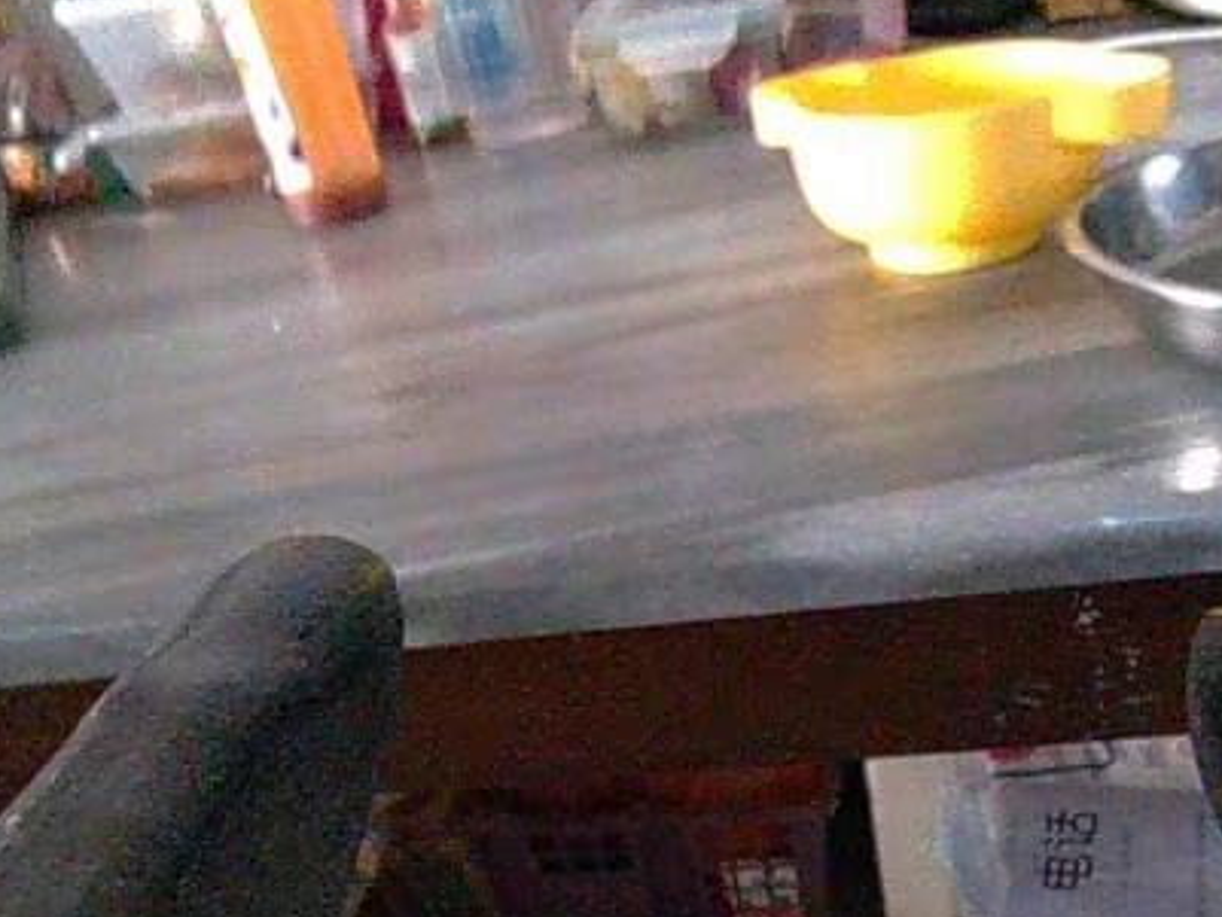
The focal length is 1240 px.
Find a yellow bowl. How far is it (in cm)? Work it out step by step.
Location: (952, 147)
Opposite edges: (799, 184), (1168, 120)
Apparent size = √((1168 - 799)² + (184 - 120)²) = 375 px
Actual size ≈ 11.4 cm
Depth = focal length × actual size / apparent size = 1240 × 11.4 / 375 = 37.7 cm
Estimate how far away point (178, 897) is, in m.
0.062
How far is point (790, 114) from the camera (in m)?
0.401
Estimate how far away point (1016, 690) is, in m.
0.295
